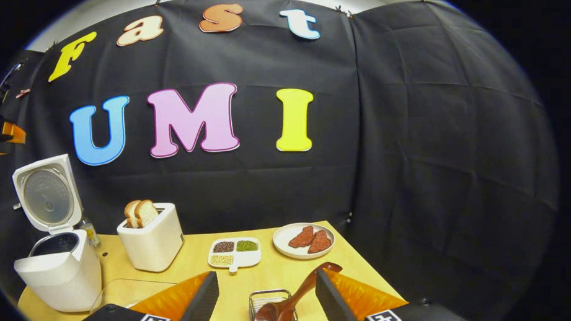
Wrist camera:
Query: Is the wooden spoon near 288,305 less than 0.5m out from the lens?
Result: yes
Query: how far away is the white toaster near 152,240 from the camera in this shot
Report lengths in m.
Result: It's 0.392m away.
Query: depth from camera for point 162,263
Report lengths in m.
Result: It's 0.409m away.
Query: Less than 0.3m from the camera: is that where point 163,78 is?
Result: no
